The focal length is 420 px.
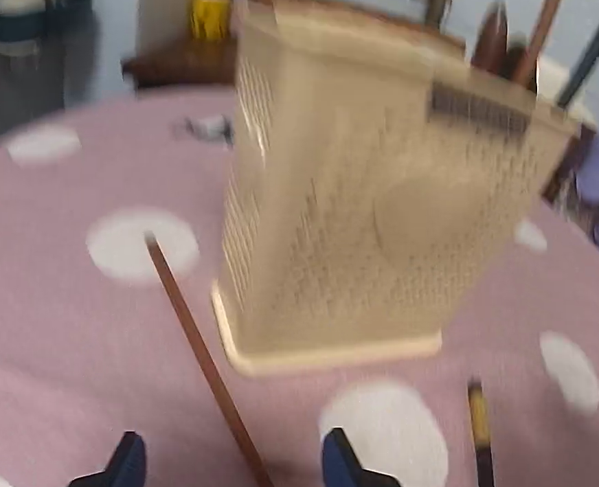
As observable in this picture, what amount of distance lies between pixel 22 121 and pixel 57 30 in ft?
0.668

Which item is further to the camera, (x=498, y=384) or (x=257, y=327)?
(x=498, y=384)

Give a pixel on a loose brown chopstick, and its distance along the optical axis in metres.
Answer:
(234, 420), 0.172 metres

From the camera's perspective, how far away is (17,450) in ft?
0.431

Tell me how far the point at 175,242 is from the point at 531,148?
0.209 m

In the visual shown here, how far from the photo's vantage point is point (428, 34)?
2.019ft

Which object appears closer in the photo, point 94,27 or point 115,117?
point 115,117

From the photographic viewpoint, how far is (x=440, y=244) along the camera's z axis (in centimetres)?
17.7

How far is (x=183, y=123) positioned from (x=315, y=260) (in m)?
0.319

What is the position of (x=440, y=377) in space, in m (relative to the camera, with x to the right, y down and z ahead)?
(0.083, 0.073, 0.224)

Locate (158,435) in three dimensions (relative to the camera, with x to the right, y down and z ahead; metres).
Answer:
(-0.059, 0.080, 0.157)

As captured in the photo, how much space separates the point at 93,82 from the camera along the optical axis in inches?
28.78

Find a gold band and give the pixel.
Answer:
(479, 420)

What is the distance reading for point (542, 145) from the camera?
152 millimetres

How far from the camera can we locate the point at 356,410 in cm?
19.3

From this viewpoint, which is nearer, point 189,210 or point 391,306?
point 391,306

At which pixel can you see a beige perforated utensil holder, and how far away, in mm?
[371,214], 153 mm

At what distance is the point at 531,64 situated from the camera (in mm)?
172

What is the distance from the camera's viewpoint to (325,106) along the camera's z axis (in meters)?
0.117

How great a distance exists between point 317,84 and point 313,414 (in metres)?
0.144
